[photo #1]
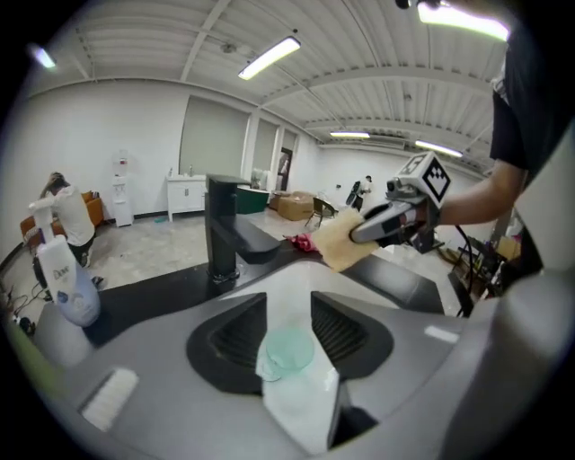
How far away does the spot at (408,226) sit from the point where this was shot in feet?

0.7 ft

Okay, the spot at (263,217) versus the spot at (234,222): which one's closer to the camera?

the spot at (234,222)

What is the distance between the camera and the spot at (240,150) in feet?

9.8 ft

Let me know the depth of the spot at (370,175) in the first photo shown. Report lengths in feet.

12.5 ft

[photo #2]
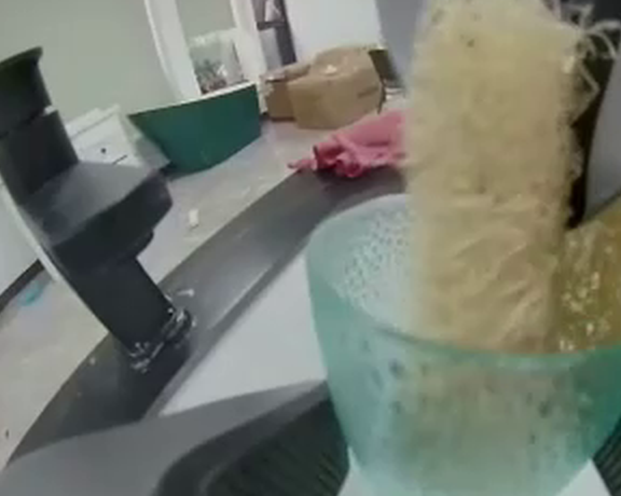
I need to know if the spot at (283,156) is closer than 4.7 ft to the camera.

nope

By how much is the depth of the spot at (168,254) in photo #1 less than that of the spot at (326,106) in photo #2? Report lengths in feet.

5.3 ft

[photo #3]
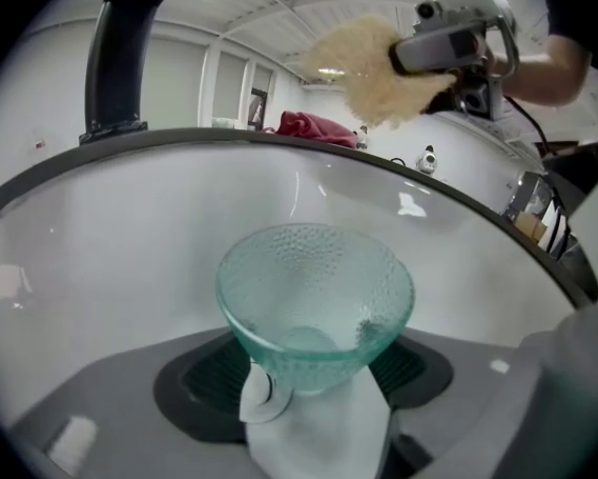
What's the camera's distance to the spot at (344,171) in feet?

0.6 ft

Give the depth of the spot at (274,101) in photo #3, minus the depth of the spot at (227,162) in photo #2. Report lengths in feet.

1.5 ft

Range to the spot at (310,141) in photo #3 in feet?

0.6 ft

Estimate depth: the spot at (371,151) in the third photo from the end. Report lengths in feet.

11.8 ft

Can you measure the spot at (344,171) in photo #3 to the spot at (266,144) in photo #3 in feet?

0.3 ft

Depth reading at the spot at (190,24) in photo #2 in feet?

10.1 ft

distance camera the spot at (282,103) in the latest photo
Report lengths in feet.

11.7 ft

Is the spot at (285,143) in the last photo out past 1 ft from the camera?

nope

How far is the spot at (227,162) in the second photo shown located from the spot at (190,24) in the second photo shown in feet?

5.1 ft

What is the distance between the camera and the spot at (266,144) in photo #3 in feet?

0.5 ft

